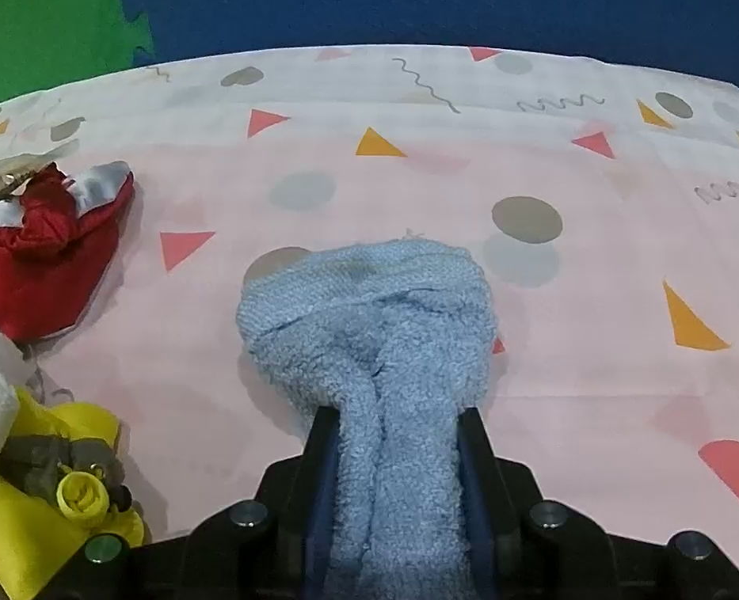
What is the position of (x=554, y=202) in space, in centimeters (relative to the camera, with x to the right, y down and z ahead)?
(8.4, -4.4, 20.7)

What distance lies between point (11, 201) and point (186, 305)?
0.096 meters

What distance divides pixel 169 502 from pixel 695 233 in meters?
0.241

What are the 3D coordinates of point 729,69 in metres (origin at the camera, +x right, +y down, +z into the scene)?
(0.317, -0.205, 0.308)

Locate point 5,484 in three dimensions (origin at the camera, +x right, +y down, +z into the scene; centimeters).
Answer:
(-8.0, 4.0, 7.8)

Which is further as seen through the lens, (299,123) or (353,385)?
(299,123)

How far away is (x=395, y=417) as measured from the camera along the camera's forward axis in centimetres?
11.3

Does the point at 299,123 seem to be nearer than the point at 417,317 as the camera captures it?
No

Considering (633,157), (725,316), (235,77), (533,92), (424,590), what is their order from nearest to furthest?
(424,590) → (725,316) → (633,157) → (533,92) → (235,77)

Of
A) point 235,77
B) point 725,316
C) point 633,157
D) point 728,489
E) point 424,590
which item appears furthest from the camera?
point 235,77

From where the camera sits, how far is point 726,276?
0.173 m

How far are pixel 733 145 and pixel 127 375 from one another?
1.220 ft

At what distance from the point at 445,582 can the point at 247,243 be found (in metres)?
0.150

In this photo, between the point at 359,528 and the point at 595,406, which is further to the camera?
the point at 595,406

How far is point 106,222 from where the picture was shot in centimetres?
18.8

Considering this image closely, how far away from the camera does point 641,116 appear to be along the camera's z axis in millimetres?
270

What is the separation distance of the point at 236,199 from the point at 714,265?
0.725 ft

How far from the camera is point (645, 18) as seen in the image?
11.67 inches

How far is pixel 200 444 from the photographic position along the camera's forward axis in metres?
0.137

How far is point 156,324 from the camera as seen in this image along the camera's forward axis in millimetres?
169

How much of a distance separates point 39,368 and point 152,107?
212 mm

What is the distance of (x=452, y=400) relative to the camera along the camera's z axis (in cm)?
11.7

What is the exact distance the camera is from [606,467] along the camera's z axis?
12.5 cm
